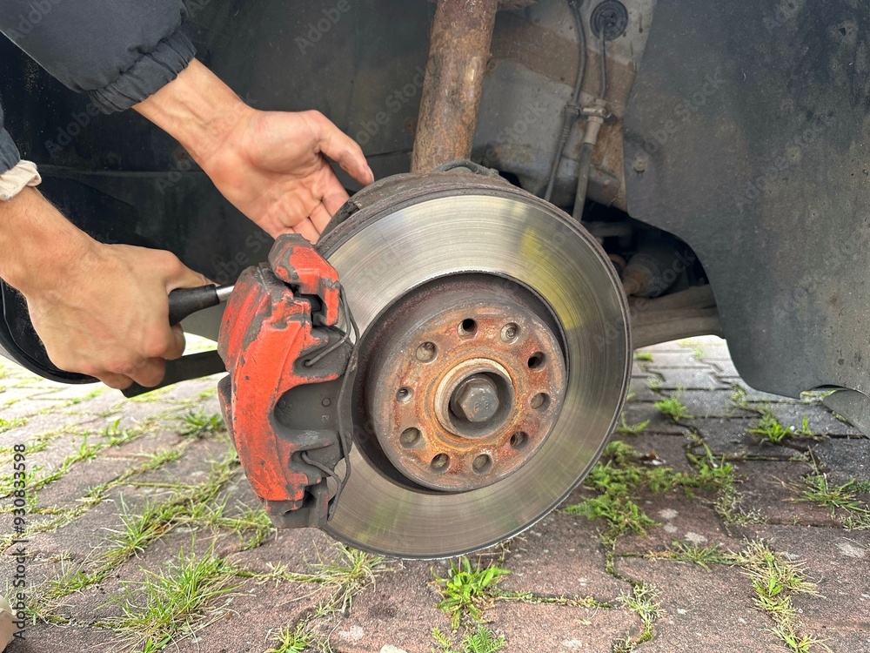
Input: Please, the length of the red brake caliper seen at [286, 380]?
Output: 22.1 centimetres
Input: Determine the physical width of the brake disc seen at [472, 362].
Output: 32.3 centimetres
